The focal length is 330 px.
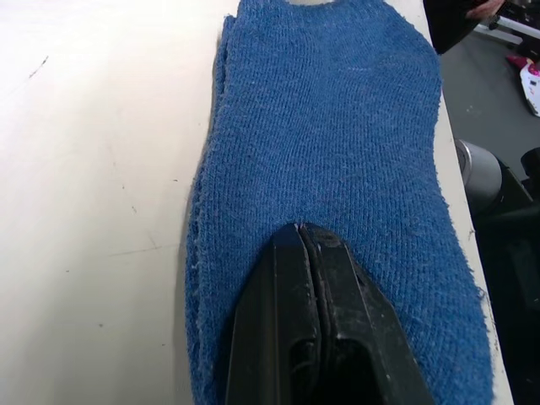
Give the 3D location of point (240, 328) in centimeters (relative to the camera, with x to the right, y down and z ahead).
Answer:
(-0.5, 2.3, 6.1)

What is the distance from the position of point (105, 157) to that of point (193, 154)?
0.087 ft

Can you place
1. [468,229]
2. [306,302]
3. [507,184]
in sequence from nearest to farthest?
[306,302]
[468,229]
[507,184]

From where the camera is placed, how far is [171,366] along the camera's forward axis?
80 mm

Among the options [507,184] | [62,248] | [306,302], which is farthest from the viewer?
[507,184]

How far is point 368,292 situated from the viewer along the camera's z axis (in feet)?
0.214

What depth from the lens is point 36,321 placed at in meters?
0.079

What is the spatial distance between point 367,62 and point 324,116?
3.5 centimetres

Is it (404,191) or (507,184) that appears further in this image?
(507,184)

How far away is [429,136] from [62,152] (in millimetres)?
121

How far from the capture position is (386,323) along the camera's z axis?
2.38 inches

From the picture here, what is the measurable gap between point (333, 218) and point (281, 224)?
0.016 metres

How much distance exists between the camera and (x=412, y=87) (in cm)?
12.7

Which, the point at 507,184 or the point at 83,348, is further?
the point at 507,184

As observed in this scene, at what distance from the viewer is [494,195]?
0.308 m

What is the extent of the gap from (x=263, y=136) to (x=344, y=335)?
0.065m

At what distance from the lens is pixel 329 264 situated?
7.0 centimetres

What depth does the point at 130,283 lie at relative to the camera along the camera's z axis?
0.087m

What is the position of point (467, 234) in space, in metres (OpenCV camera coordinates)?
(0.070, 0.011, 0.116)

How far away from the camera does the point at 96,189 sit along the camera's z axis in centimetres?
9.7

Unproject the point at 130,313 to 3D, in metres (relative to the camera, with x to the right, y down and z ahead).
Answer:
(-0.035, 0.028, 0.083)

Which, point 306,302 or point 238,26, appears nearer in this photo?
point 306,302
